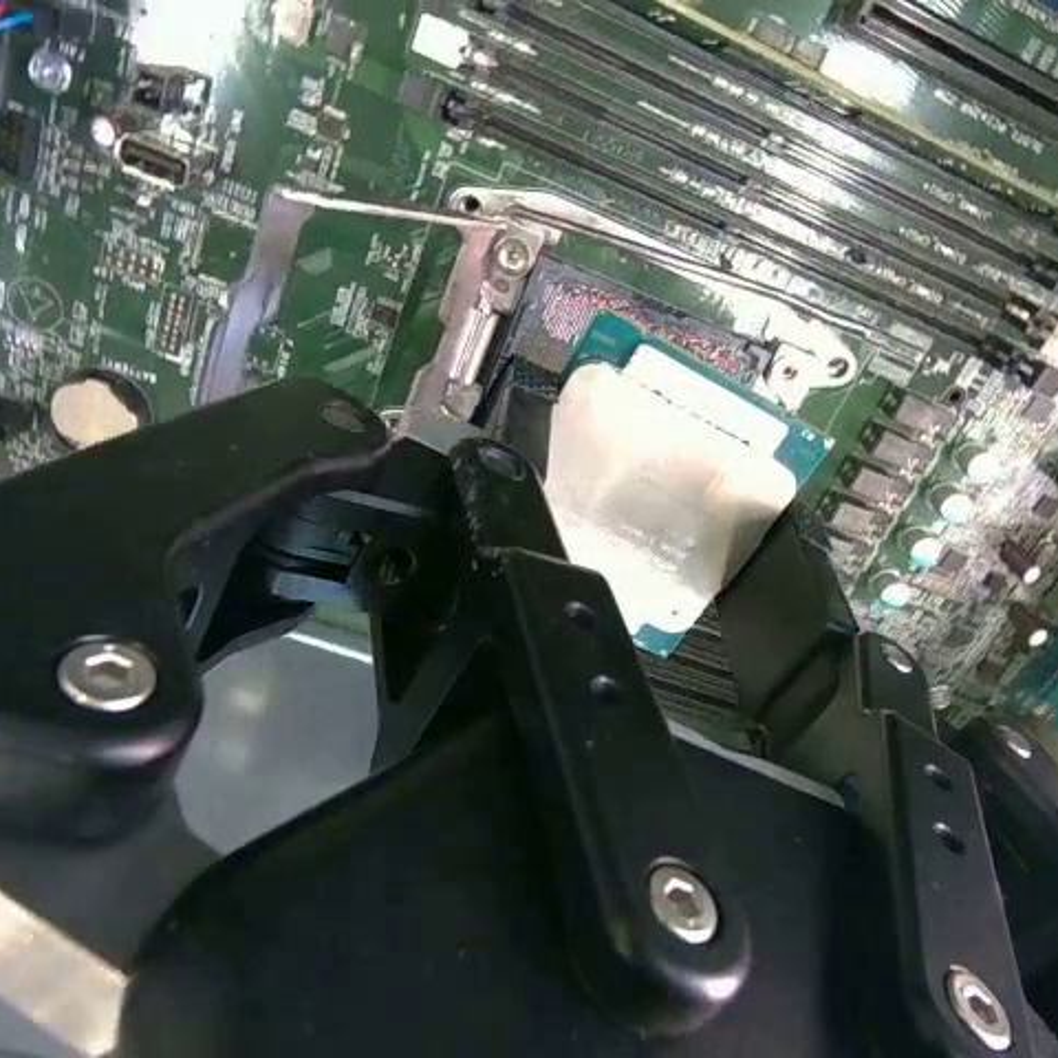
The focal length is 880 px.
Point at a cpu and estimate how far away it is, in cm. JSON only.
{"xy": [668, 490], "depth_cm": 14.8}
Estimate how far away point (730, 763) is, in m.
0.09
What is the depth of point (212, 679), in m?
0.21
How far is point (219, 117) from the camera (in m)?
0.18
